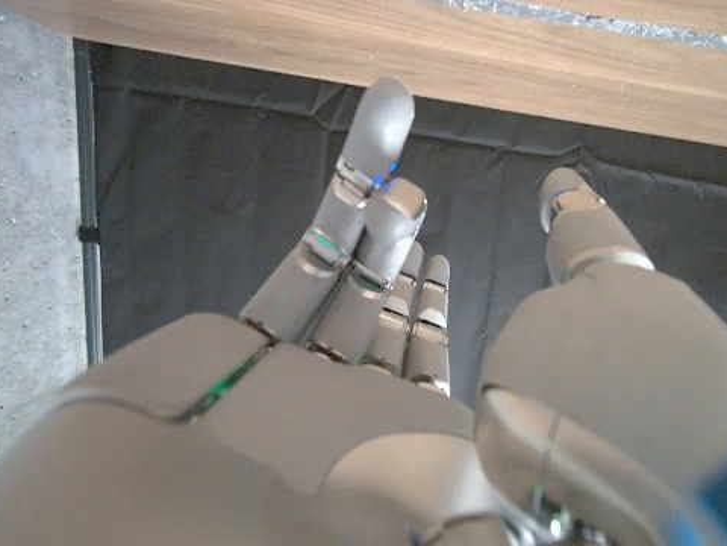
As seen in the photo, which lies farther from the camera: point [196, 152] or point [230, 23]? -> point [196, 152]
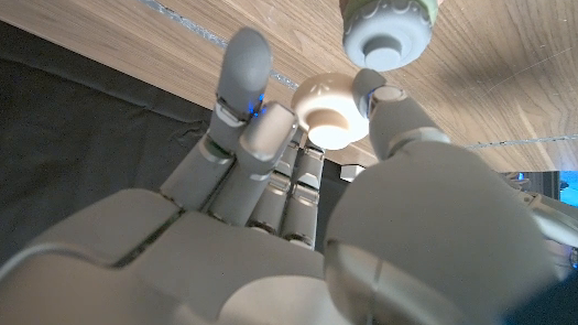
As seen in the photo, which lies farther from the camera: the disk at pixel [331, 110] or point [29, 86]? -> point [29, 86]
